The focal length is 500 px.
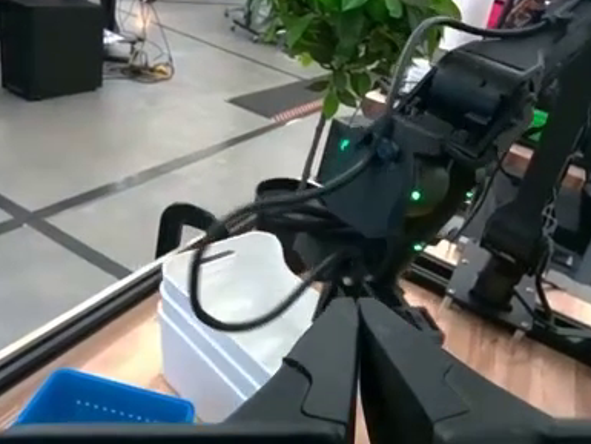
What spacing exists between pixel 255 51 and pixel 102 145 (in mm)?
3213

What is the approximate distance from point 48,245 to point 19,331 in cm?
52.3

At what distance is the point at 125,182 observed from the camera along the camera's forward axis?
2.690 m

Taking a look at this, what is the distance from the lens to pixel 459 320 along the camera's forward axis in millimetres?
699

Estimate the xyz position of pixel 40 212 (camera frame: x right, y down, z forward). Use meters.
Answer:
(-1.138, -0.040, 2.265)

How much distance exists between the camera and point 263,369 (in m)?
0.379

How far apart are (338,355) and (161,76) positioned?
4.676 metres

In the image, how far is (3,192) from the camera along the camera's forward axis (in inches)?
91.92

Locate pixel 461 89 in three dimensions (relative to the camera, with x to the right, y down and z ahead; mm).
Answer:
(115, -92, 343)

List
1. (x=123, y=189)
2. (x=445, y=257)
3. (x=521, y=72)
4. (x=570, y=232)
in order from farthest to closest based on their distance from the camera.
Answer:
1. (x=123, y=189)
2. (x=570, y=232)
3. (x=445, y=257)
4. (x=521, y=72)

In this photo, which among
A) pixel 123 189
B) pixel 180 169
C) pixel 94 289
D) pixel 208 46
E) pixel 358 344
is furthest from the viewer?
pixel 208 46

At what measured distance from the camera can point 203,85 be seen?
4475 mm

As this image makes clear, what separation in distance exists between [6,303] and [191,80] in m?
3.186

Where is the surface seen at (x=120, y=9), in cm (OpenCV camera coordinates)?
(-168.3, -204.1, 490.1)

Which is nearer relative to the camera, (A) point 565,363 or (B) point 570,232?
(A) point 565,363

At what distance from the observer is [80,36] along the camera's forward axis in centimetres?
350.3

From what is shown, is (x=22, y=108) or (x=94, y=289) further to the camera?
(x=22, y=108)

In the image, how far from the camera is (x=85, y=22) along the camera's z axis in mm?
3502

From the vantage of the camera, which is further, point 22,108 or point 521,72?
point 22,108

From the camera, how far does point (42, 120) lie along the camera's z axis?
3.126 meters

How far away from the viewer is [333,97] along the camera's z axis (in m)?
0.588

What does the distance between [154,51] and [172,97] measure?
3.735 feet

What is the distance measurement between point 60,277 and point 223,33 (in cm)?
486.9
